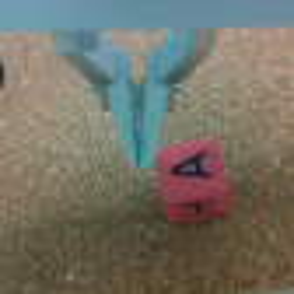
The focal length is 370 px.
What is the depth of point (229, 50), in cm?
27.2
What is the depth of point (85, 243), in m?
0.218
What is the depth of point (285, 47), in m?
0.266
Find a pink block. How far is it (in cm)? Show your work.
Pixel: (190, 183)
Edge pixels: (185, 144), (200, 216)
Size in the image = sqrt((200 - 185)**2 + (216 - 144)**2) = 74 px
Real size ~ 4.1 cm
Depth = focal length * real size / size in the image = 370 * 4.1 / 74 = 20.5 cm
